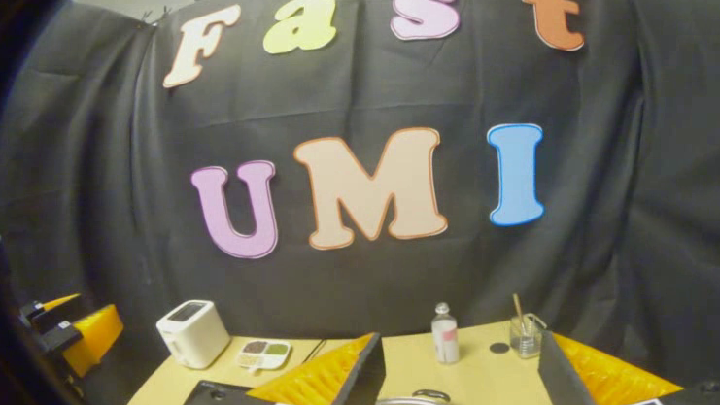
From the camera's point of view, is the divided dish at pixel (264, 354) more than 50 cm away? Write 1 for yes and 0 for no.
1
From the camera's point of view, is the surface at (337, 326) more than 200 cm away? Write 1 for yes and 0 for no.
0
From the camera's point of view, is the small bottle at pixel (445, 334) more than 37 cm away? Write 1 for yes and 0 for no.
1
From the camera's point of view, is the surface at (309, 309) more than 200 cm away? Write 1 for yes and 0 for no.
0
From the camera's point of view, is the surface at (678, 372) more than 26 cm away? Write 1 for yes and 0 for no.
1
From the camera's point of view, is the surface at (492, 93) more than 40 cm away? Write 1 for yes and 0 for no.
1
What depth does the camera see the surface at (283, 266) at (centimeters)? Just the number.
85.7
How far is the surface at (462, 379) from where the picture was taken (centimeters)? Just the number.
59.2
